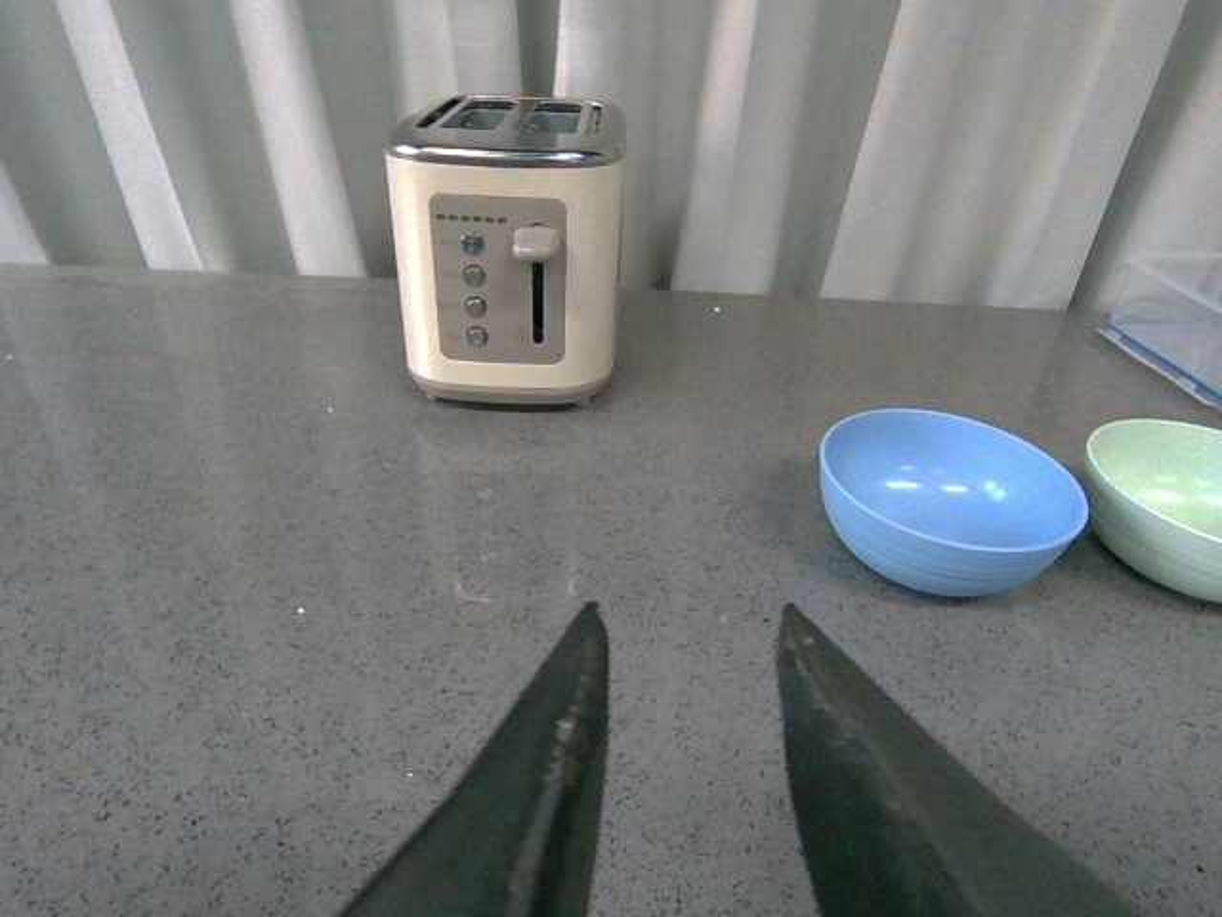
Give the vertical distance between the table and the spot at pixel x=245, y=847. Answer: 0 inches.
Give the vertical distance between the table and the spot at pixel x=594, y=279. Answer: 4 inches.
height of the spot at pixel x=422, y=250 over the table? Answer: 5 inches.
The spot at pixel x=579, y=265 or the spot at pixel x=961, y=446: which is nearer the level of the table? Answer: The spot at pixel x=961, y=446.
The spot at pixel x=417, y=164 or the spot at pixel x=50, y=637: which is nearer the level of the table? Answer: The spot at pixel x=50, y=637.
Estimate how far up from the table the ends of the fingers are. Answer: 7 inches.
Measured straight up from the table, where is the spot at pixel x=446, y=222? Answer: 5 inches.
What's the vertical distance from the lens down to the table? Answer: 10 inches.
